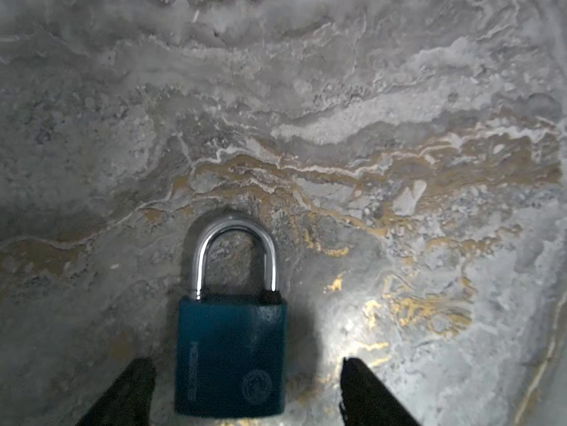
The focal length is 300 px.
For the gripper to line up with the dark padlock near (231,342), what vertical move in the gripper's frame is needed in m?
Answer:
0.007 meters up
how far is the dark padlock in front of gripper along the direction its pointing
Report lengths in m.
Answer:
0.008 meters
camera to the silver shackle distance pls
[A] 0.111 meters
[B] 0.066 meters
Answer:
[A]
